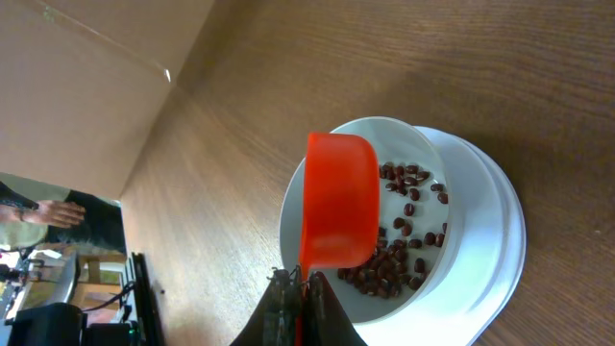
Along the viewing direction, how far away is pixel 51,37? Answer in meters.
Around 0.709 m.

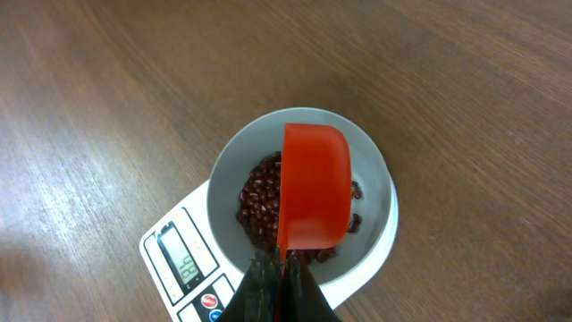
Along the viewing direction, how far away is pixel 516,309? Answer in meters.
Around 0.209 m.

